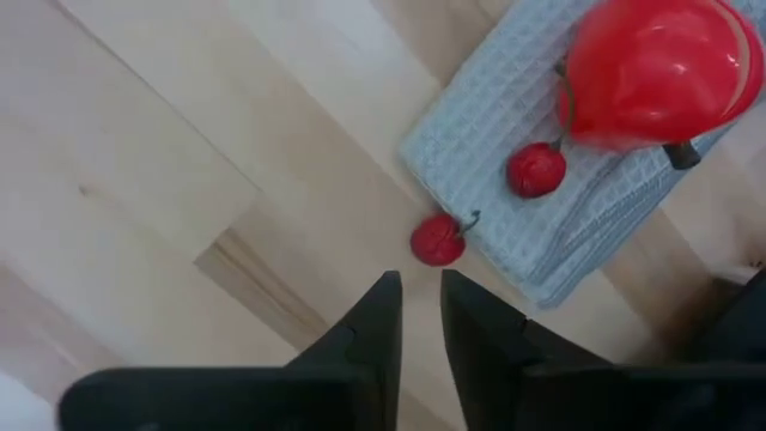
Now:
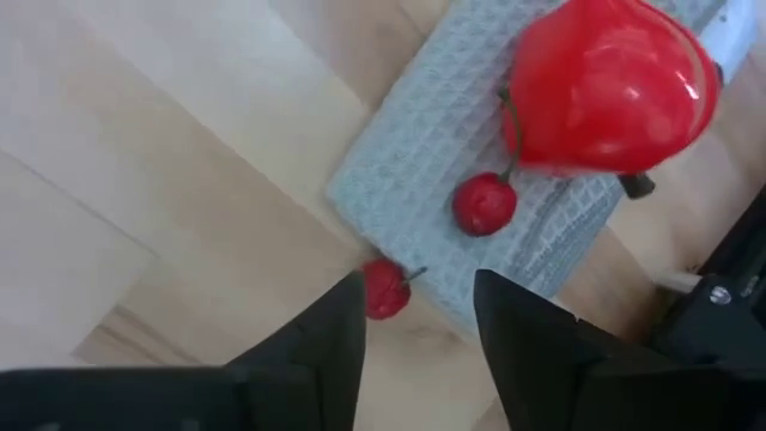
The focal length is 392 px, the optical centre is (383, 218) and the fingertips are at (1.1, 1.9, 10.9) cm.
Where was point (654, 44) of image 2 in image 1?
[706, 28]
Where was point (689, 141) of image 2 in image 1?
[737, 113]
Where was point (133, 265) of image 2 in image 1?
[242, 196]
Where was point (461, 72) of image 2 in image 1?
[523, 53]
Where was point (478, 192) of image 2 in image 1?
[529, 157]
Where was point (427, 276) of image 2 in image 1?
[480, 228]
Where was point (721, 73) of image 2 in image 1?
out of view
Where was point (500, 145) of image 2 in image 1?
[554, 118]
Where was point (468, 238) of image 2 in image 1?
[519, 199]
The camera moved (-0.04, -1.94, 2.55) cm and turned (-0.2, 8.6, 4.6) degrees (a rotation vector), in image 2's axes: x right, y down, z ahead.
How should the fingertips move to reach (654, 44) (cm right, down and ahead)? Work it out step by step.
Match in image 1: (706, 28)
Lens distortion: small
With the camera's turn undone = (706, 28) rotated by (0.2, -8.6, -4.6) degrees = (604, 24)
Shift in x = 604 - 654 = -50 px
Pixels from centre = 604 - 383 = 221 px
Depth = (focal length · move right - pixels from centre · move ahead) / shift = (392 · (-0.04) - 221 · 2.55) / (-50) = (-15.68 - 563.55) / (-50) = -579.23 / (-50) = 11.6 cm
Right of the camera = (x - centre x) · depth / focal length = (654 - 383) · 11.6 / 392 = 8.0 cm
Down from the camera = (y - centre y) · depth / focal length = (44 - 218) · 11.6 / 392 = -5.1 cm
Offset = (right, down, depth) - fingertips = (8.0, -5.1, 11.6) - (1.1, 1.9, 10.9) = (6.9, -7.0, 0.7) cm
Is that point where the fingertips would close? no
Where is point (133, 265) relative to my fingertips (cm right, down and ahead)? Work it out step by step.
Match in image 1: (242, 196)
Lens distortion: small
With the camera's turn undone = (242, 196) rotated by (0.2, -8.6, -4.6) degrees = (170, 208)
Shift in y = 208 - 265 = -57 px
Pixels from centre = 208 - 218 = -10 px
Depth = (focal length · move down - pixels from centre · move ahead) / shift = (392 · (-1.94) - (-10) · 2.55) / (-57) = (-760.48 - (-25.5)) / (-57) = -734.98 / (-57) = 12.9 cm
Right of the camera = (x - centre x) · depth / focal length = (133 - 383) · 12.9 / 392 = -8.2 cm
Down from the camera = (y - centre y) · depth / focal length = (265 - 218) · 12.9 / 392 = 1.5 cm
Offset = (right, down, depth) - fingertips = (-8.2, 1.5, 12.9) - (1.1, 1.9, 10.9) = (-9.3, -0.4, 2.0) cm
Is that point where the fingertips would close? no
